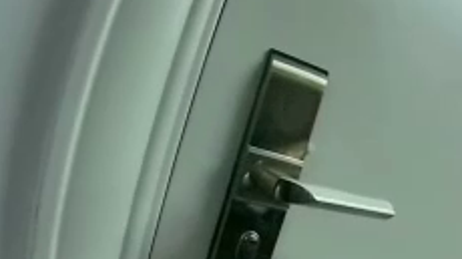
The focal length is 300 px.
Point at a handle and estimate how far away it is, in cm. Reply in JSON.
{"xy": [284, 189], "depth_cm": 26.8}
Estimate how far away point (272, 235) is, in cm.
31.5
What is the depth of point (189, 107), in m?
0.29
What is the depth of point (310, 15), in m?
0.31
